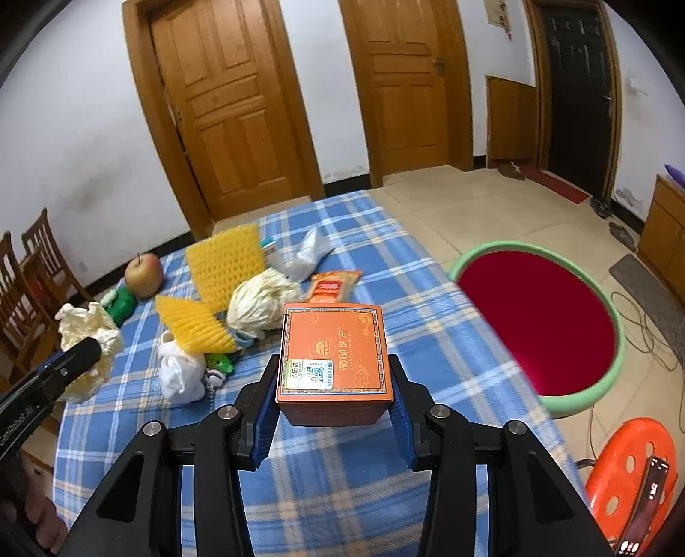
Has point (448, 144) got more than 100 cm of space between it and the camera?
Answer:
yes
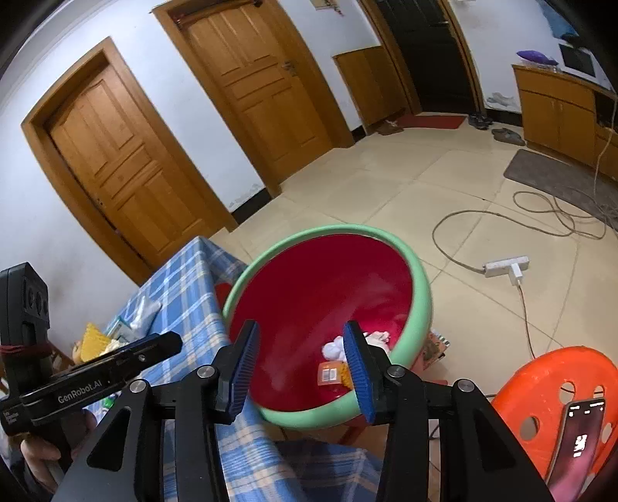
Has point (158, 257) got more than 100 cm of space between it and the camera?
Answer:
yes
